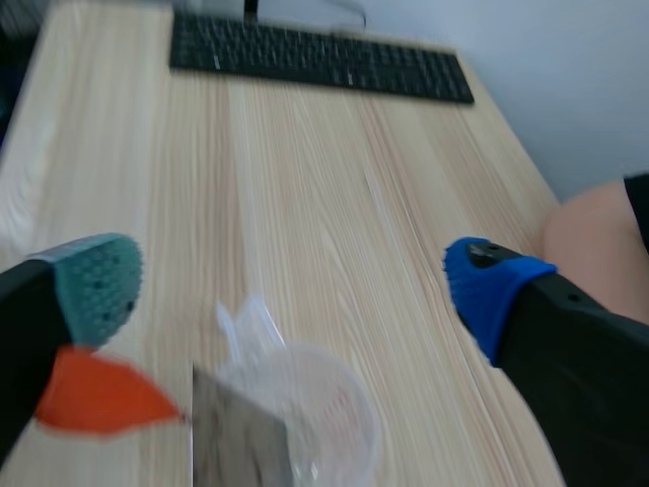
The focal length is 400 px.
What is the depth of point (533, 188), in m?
0.499
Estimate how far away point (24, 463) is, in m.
0.232
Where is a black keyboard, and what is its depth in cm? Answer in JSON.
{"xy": [213, 45], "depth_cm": 49.4}
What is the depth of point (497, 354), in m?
0.097
